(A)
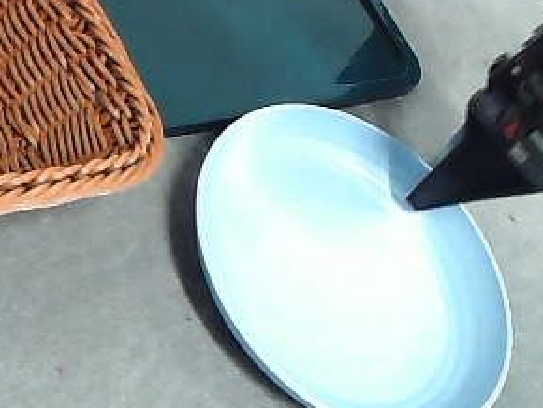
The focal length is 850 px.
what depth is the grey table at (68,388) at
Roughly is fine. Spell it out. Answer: Thirty-five centimetres.
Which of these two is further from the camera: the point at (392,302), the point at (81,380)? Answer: The point at (392,302).
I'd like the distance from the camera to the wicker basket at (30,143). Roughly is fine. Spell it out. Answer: Thirty-nine centimetres.
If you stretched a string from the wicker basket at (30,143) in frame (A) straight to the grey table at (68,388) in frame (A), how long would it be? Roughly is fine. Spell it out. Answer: Twelve centimetres.
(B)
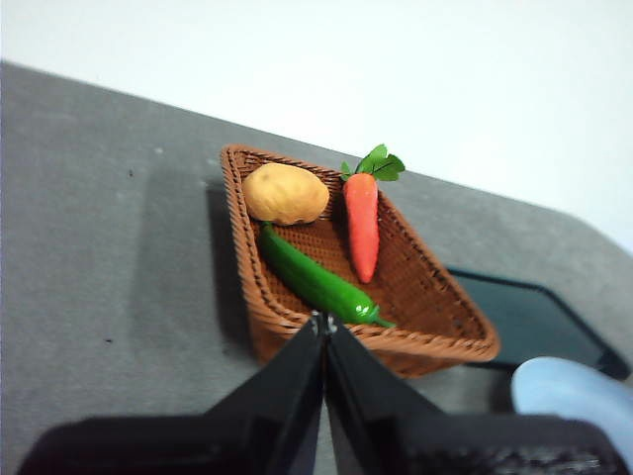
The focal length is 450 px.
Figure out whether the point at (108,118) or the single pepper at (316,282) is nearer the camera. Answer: The single pepper at (316,282).
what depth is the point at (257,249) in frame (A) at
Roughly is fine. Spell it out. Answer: Forty-four centimetres.
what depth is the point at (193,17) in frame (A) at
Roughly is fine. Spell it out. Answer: Fifty-one centimetres.
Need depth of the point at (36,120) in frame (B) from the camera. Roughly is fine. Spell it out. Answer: Forty-eight centimetres.
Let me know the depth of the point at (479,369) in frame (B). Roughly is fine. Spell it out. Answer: Forty-one centimetres.
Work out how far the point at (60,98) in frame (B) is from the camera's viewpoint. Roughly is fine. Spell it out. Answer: Fifty-six centimetres.
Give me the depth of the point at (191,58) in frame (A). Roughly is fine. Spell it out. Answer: Fifty centimetres.
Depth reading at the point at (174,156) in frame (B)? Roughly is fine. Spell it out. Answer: Fifty-four centimetres.
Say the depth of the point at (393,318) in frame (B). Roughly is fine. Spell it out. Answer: Forty centimetres.
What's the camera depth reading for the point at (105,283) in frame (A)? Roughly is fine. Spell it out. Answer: Thirty-nine centimetres.
